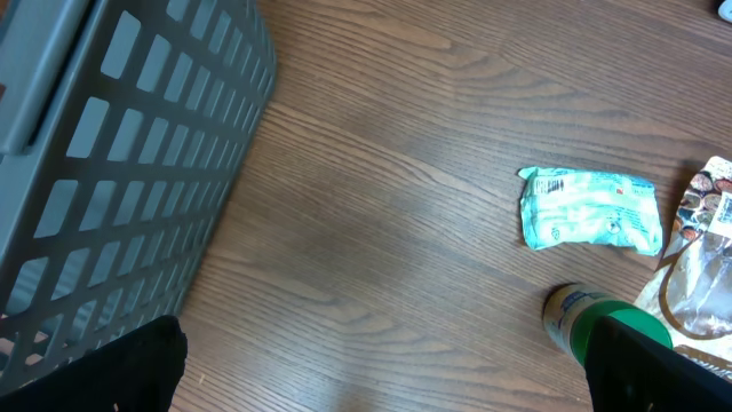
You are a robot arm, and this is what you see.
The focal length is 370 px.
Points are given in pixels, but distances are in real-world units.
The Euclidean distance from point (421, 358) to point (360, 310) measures 8.0cm.
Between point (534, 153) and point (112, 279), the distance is 36.3cm.
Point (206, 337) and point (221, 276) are 6.9cm apart.
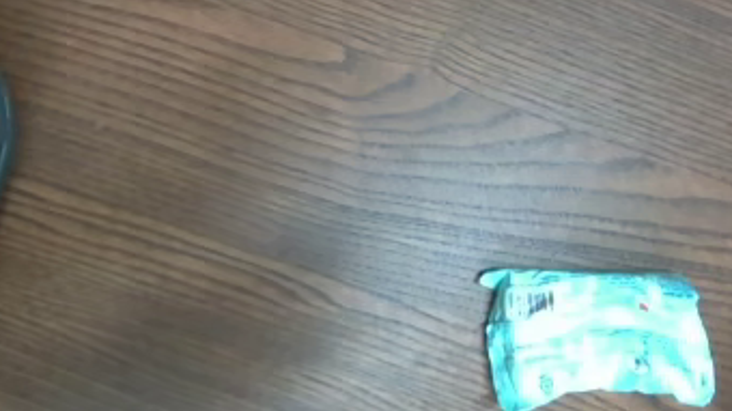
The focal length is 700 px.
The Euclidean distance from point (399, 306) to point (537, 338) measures 7.6cm.
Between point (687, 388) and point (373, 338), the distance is 17.0cm.
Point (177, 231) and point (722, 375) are 32.5cm apart.
